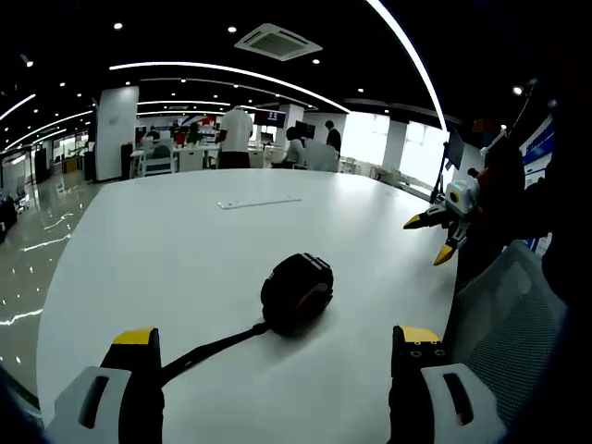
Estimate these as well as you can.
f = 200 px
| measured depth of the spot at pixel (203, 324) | 20.7 centimetres |
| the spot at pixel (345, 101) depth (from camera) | 507.9 centimetres |
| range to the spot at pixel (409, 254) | 42.6 centimetres |
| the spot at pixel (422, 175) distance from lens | 442.0 centimetres |
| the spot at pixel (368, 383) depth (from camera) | 15.8 centimetres |
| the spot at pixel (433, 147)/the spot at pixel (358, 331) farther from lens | the spot at pixel (433, 147) |
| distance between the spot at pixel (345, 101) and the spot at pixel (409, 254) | 657.9 centimetres |
